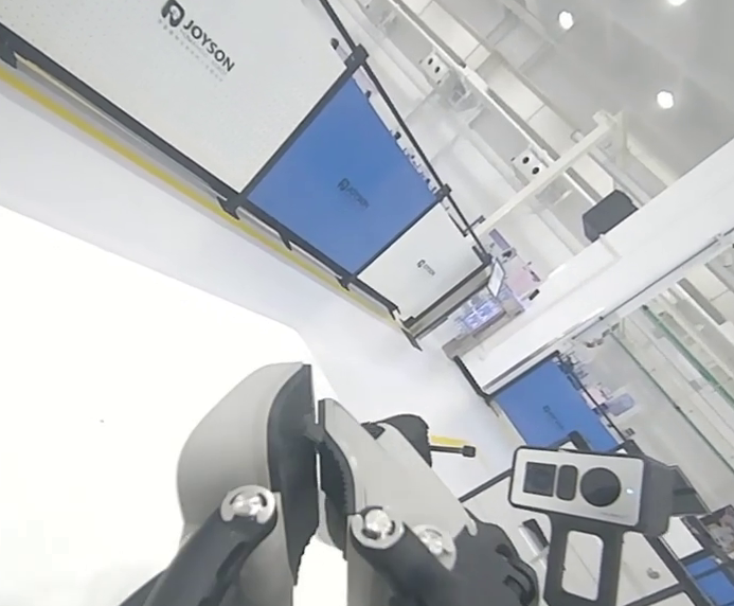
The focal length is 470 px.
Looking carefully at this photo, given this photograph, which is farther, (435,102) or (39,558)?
(435,102)

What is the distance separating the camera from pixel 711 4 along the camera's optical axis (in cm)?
350.5

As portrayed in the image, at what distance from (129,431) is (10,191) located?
3.735ft

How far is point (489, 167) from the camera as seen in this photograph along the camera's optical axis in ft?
14.307

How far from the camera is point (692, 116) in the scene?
153.19 inches

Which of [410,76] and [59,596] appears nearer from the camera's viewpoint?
[59,596]

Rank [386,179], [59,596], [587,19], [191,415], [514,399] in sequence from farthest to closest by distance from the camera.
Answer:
[587,19] > [514,399] > [386,179] > [191,415] > [59,596]

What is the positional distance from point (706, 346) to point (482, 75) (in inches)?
114.36

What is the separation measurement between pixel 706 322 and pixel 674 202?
1713 millimetres

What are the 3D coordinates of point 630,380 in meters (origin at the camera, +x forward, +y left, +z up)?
(3.948, -2.030, -0.665)

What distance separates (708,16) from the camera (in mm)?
3545

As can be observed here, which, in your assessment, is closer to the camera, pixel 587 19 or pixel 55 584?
pixel 55 584

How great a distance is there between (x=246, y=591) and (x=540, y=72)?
5.070m

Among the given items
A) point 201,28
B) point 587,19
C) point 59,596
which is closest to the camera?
point 59,596

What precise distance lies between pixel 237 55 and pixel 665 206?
2313 millimetres

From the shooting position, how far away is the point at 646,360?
4.006m

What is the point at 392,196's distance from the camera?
237.3cm

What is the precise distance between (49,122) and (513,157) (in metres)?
3.699

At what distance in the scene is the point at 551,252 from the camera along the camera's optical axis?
13.440 feet

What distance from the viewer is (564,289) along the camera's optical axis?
3.013 meters

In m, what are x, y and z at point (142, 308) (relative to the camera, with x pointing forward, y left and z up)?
(0.439, 0.222, -0.008)

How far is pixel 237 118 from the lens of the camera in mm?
1852

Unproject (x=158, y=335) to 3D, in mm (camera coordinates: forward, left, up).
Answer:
(434, 205, -34)
